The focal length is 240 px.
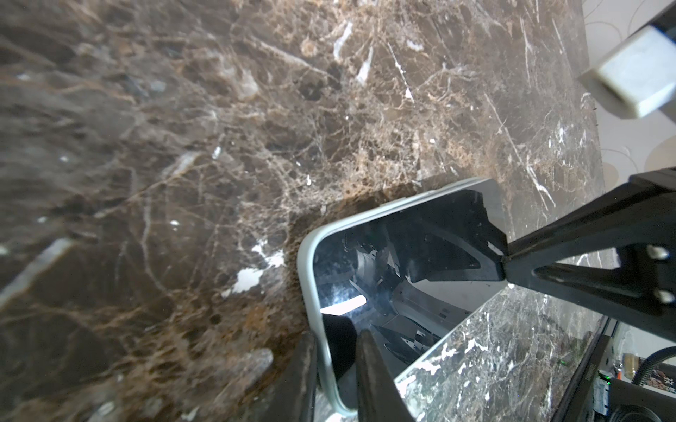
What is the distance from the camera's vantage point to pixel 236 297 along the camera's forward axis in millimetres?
84

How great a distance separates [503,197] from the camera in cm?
20.2

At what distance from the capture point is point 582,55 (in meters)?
0.379

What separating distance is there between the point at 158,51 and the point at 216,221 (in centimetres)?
5.5

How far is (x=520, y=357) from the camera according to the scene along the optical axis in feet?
0.666

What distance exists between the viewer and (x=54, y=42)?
0.064m

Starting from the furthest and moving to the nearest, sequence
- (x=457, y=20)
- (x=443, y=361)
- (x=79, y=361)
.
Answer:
(x=457, y=20) → (x=443, y=361) → (x=79, y=361)

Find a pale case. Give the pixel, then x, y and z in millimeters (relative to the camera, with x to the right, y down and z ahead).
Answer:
(305,278), at (-11, 24, 91)

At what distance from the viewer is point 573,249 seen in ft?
0.430

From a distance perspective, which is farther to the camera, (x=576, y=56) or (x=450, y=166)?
(x=576, y=56)

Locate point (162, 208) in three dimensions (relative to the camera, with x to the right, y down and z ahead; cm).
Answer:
(-5.4, 0.0, 7.5)

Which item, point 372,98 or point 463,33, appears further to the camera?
point 463,33

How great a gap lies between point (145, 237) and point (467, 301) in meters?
0.158

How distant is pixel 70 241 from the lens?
0.208 feet

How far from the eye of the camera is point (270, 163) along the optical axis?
94 mm

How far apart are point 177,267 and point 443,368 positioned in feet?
0.504

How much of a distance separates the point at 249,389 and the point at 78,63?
0.109 metres

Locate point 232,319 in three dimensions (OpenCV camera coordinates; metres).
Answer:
(-0.036, 0.036, 0.083)
